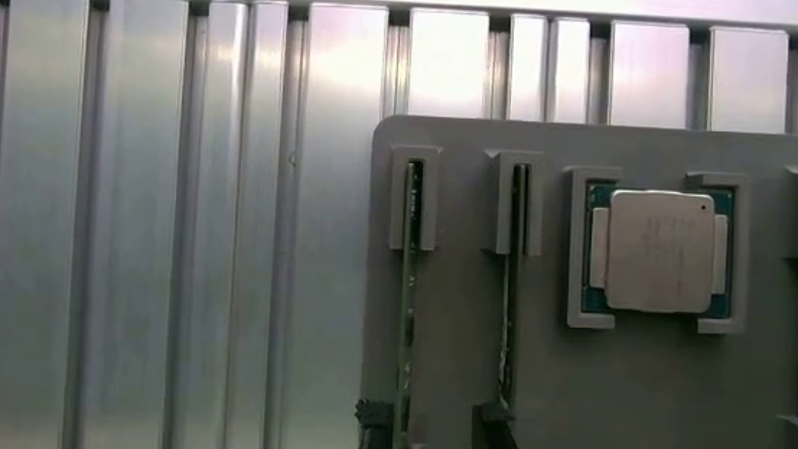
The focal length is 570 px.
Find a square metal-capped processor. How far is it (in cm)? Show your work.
Pixel: (661, 230)
Opposite edges: (657, 312), (664, 191)
Span in pixels = sqrt((664 - 657)**2 + (312 - 191)**2) = 121 px
Real span ~ 4.3 cm
Depth = focal length * real span / span in pixels = 570 * 4.3 / 121 = 20.3 cm
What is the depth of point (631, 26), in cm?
22.4
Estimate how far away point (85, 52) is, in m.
0.220
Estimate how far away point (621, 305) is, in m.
0.201
